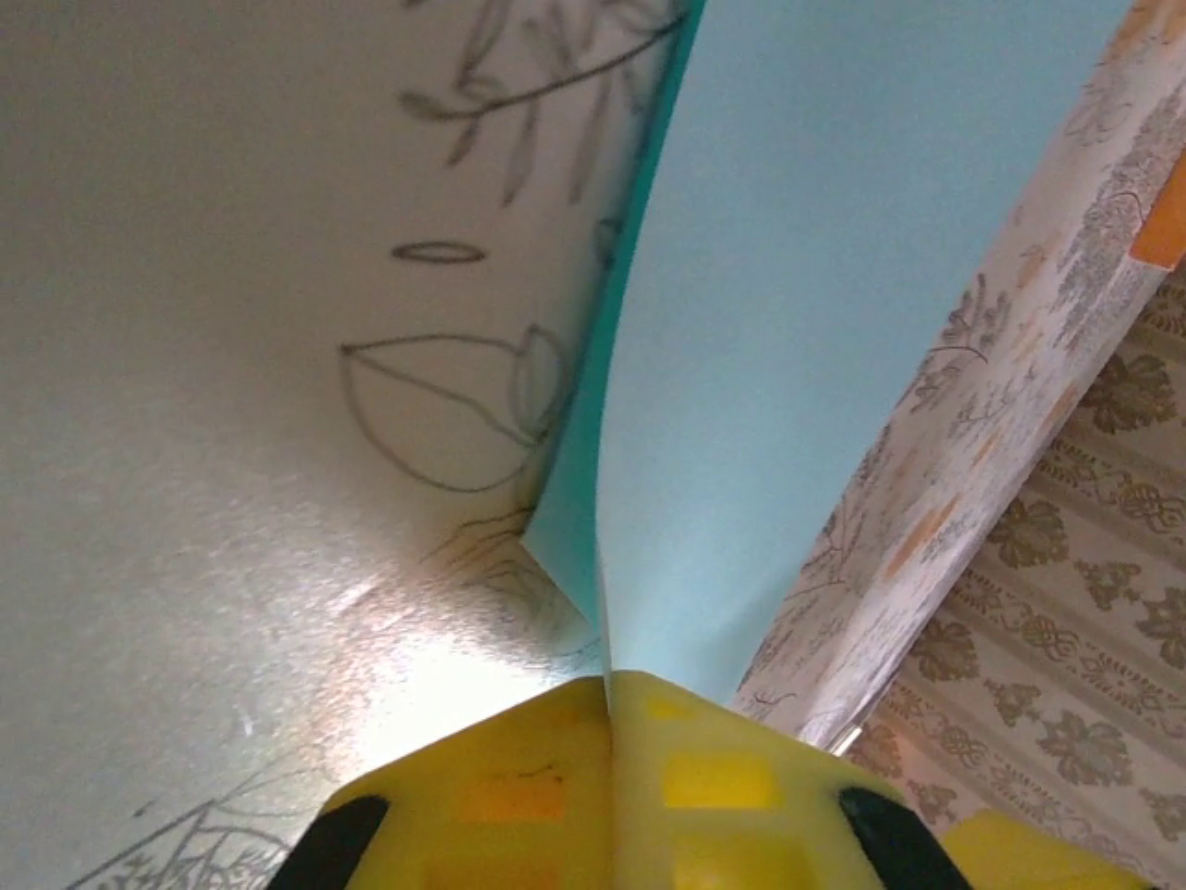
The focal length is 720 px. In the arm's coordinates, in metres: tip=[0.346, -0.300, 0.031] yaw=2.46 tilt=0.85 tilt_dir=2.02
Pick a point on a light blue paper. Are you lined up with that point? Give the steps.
Light blue paper: pixel (855, 147)
Spot straight below the gripper: (547, 651)
Offset right in the image: about 0.052 m
Offset up in the image: about 0.055 m
Image right, in the arm's axes = (cos(yaw), sin(yaw)) = (cos(2.46), sin(2.46)) = (-0.777, 0.630)
Image up, in the arm's axes = (-sin(yaw), cos(yaw)) = (-0.630, -0.777)
Move = offset right * image right + offset up * image up = 0.052 * (-0.777, 0.630) + 0.055 * (-0.630, -0.777) = (-0.075, -0.010) m
New position = tip + move = (0.346, -0.300) + (-0.075, -0.010) = (0.271, -0.310) m
Distance to move = sqrt((-0.075)^2 + (-0.010)^2) = 0.076 m
Lined up (within 0.02 m)? 0.076 >= 0.02, so no
